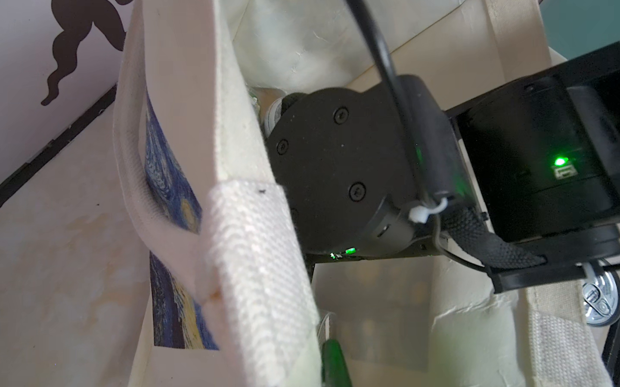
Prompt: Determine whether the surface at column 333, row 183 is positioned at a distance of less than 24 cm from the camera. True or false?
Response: True.

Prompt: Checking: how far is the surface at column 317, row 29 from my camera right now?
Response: Around 26.4 cm.

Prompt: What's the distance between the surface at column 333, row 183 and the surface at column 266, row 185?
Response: Around 4.0 cm.

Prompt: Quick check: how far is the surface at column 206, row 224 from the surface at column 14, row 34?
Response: Around 44.8 cm.

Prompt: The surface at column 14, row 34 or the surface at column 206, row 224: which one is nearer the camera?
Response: The surface at column 206, row 224.

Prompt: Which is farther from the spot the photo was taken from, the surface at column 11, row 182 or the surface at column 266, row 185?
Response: The surface at column 11, row 182.

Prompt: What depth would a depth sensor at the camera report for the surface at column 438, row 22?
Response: Around 25.5 cm.

